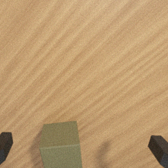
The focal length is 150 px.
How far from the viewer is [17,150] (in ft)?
0.565

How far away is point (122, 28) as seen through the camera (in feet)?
0.455

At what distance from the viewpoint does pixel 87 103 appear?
16.1 centimetres

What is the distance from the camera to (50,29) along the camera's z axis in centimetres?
12.9

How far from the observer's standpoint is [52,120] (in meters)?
0.163

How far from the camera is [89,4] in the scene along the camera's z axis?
12.8 centimetres

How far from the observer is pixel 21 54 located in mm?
133

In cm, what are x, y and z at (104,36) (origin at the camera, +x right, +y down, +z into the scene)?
(1.7, -4.2, 13.9)

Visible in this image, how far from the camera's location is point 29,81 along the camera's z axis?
14.3cm

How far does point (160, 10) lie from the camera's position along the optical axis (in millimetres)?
138
